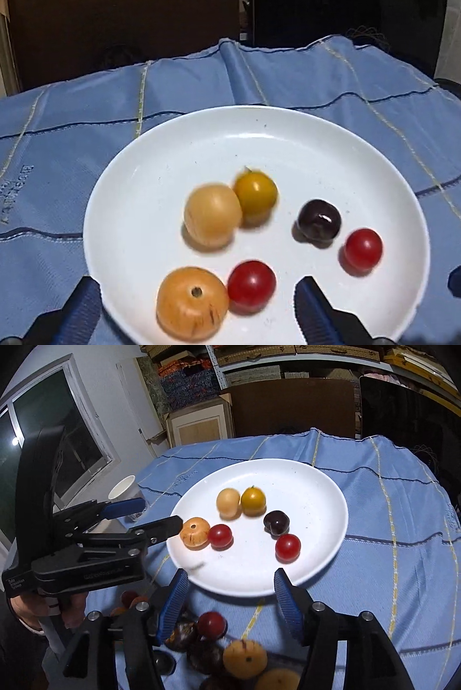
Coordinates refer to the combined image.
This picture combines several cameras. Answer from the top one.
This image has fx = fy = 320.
<question>The red cherry tomato @ [250, 286] — depth?
A: 18cm B: 29cm C: 7cm D: 12cm</question>
<answer>A</answer>
<question>Estimate, in the real 3D scene, the distance from the pale tan round fruit @ [211, 216] to the red cherry tomato @ [250, 286].
A: 5cm B: 11cm</question>
<answer>A</answer>
<question>As seen in the photo, which lies farther from the camera: the round white ceramic plate @ [358, 148] or the dark purple plum-like fruit @ [318, 220]?
A: the round white ceramic plate B: the dark purple plum-like fruit</question>
<answer>A</answer>
<question>Tell me the width of the red cherry tomato @ [250, 286] in the real world.
A: 3cm B: 5cm C: 7cm D: 11cm</question>
<answer>A</answer>
<question>the depth at the yellow cherry tomato @ [256, 195]?
A: 46cm B: 22cm</question>
<answer>B</answer>
<question>How far is it from the dark purple plum-like fruit @ [318, 220] over to the yellow cherry tomato @ [256, 195]?
A: 5cm B: 9cm C: 18cm</question>
<answer>A</answer>
